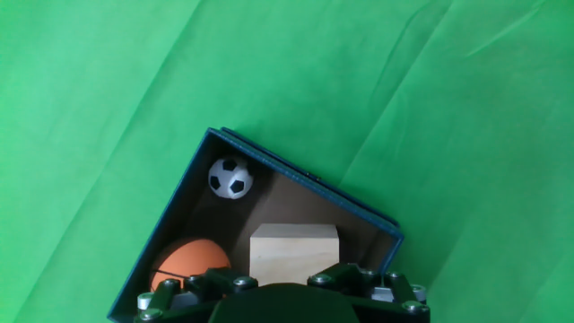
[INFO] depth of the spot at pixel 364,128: 13 inches.
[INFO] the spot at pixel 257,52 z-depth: 13 inches.
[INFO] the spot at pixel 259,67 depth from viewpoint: 13 inches.
